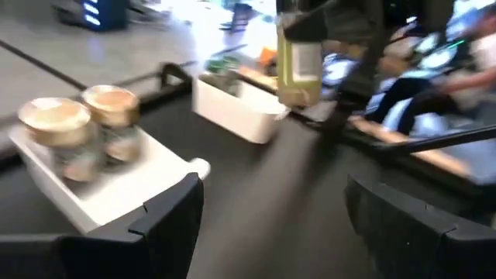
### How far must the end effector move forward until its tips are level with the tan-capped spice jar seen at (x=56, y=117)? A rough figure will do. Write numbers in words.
eighteen centimetres

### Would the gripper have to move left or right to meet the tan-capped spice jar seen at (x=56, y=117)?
left

